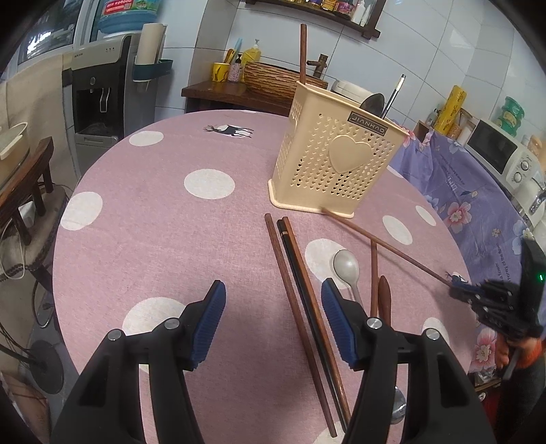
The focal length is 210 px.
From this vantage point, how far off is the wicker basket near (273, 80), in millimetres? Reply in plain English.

Seen from the camera, the wicker basket near (273, 80) lies at a depth of 666 millimetres.

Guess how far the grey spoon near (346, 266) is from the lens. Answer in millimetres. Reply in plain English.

The grey spoon near (346, 266) lies at roughly 222 millimetres from the camera.

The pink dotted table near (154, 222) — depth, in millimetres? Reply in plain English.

The range from the camera to the pink dotted table near (154, 222) is 206 millimetres.

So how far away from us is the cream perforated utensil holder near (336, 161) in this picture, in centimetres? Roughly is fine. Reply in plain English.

From the viewpoint of this photo, the cream perforated utensil holder near (336, 161) is 23 centimetres away.

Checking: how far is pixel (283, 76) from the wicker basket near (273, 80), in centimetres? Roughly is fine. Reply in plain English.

The estimated distance from the wicker basket near (273, 80) to pixel (283, 76) is 5 centimetres.

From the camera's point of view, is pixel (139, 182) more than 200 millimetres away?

Yes

